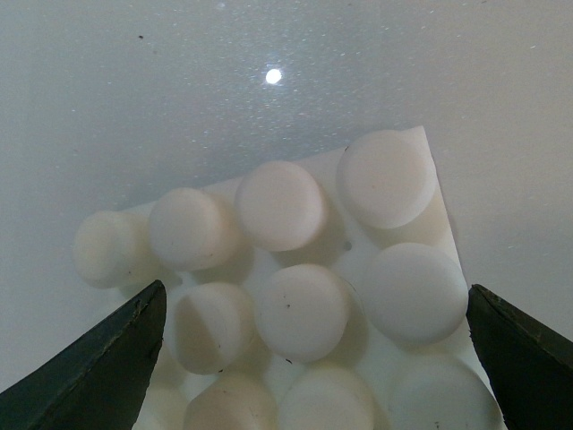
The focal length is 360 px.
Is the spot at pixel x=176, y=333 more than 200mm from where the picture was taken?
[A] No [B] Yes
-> [A]
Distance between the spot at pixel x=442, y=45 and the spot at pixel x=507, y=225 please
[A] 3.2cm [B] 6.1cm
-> [B]
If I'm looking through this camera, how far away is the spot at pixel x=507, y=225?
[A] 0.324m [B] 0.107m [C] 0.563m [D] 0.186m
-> [B]
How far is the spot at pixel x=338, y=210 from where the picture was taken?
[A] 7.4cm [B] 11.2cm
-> [B]
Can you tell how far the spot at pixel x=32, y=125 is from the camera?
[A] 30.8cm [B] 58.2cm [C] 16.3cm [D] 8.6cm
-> [C]
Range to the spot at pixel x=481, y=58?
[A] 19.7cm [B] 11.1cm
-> [B]
